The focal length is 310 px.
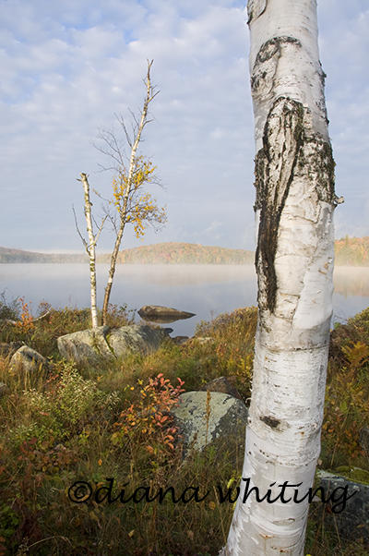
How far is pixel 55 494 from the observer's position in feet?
9.48

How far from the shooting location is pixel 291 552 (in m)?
1.77

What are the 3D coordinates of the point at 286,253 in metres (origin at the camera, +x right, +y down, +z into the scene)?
(0.53, -0.13, 1.62)

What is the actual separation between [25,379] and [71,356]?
2.79 m

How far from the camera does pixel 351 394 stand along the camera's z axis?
4.63m

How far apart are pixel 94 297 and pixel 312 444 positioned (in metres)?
8.84

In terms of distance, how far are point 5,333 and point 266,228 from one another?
30.8ft

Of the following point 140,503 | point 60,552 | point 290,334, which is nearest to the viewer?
point 290,334

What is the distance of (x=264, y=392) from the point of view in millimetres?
1715

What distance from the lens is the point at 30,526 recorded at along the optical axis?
240 cm

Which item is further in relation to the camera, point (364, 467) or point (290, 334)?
point (364, 467)

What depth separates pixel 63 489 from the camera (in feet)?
9.14

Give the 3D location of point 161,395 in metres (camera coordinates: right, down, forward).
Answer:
(-0.31, 1.62, 4.31)

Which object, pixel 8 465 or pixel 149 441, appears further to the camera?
pixel 149 441

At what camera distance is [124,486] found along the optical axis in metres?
3.01

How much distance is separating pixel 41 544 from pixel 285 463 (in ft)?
6.81

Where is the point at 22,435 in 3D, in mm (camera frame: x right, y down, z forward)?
(-1870, 1816, 3613)

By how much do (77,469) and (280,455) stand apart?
2554 mm

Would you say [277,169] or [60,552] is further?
[60,552]

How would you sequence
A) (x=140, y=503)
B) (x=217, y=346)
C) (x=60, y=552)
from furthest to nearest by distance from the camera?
(x=217, y=346) → (x=140, y=503) → (x=60, y=552)

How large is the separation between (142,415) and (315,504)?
213cm

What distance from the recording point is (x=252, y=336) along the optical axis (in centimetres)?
984

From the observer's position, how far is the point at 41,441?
3.72 m
